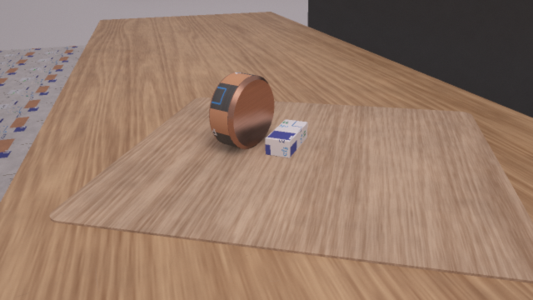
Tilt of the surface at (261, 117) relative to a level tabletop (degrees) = 90
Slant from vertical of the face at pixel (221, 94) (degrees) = 40
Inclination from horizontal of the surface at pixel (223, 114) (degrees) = 78
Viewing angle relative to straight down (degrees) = 66
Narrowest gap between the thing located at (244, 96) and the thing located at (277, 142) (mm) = 10
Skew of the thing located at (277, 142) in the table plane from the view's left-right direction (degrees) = 68
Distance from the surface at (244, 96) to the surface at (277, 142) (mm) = 63
